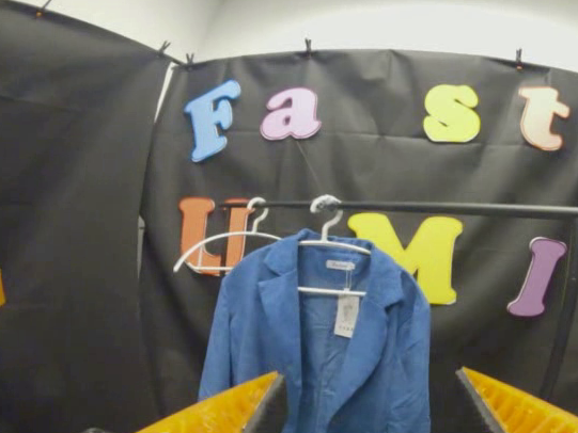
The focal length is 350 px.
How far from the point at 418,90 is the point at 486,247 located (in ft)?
2.167

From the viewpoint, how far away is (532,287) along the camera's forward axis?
2.759ft

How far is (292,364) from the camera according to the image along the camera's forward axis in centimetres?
58.1

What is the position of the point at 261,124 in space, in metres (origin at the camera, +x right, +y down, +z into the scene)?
(-0.114, -0.386, 1.241)

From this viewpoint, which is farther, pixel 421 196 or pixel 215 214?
pixel 215 214

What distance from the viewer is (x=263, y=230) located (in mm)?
1138

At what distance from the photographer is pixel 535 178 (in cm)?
89.5

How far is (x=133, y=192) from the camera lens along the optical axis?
1.223m

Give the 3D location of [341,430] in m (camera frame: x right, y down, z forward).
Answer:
(0.086, 0.513, 0.597)

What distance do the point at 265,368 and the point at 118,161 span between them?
989 mm

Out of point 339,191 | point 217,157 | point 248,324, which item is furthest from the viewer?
point 217,157

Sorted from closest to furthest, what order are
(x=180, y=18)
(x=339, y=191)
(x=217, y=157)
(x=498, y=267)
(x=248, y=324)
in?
(x=248, y=324)
(x=498, y=267)
(x=339, y=191)
(x=217, y=157)
(x=180, y=18)

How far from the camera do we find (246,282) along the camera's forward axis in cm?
64.6

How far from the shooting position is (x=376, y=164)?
42.60 inches

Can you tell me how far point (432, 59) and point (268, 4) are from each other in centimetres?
136.1

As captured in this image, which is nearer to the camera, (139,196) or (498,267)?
(498,267)

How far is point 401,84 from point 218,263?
953mm

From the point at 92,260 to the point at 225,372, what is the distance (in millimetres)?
719

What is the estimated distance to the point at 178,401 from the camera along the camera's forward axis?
112.1 cm

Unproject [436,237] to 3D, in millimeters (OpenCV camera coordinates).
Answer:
(435, 67, 955)

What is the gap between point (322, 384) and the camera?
0.595 m

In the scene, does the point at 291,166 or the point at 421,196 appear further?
the point at 291,166

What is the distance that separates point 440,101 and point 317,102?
0.433m
